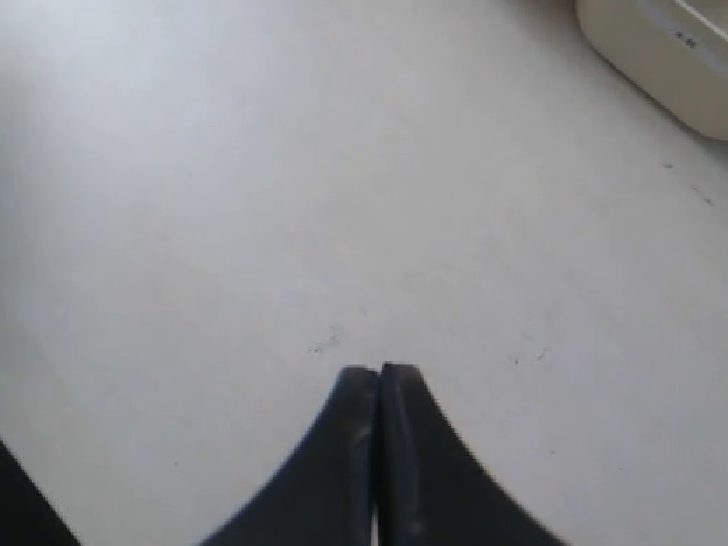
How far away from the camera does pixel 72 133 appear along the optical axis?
43.5 cm

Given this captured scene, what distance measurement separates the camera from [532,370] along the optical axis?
400 millimetres

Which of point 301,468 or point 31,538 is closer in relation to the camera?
point 301,468

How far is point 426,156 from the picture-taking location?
0.430 metres

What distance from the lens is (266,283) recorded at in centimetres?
41.3

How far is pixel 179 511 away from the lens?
14.99 inches

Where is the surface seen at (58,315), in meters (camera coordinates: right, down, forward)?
(-0.175, 0.024, 0.407)

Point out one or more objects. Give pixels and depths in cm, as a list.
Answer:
- bin (703,30): 34.5 cm

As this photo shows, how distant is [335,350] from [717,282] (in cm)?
23.3

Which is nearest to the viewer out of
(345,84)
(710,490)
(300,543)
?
(300,543)

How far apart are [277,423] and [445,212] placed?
159 mm

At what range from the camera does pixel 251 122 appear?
17.19 inches

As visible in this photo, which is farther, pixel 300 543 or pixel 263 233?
pixel 263 233

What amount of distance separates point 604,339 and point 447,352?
0.304 ft

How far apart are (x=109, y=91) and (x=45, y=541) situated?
10.45 inches

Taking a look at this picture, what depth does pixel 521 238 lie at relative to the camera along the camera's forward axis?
16.44 inches

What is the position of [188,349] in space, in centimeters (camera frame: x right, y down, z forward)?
(-10.0, 4.3, 40.2)

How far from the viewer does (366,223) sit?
42.1 centimetres
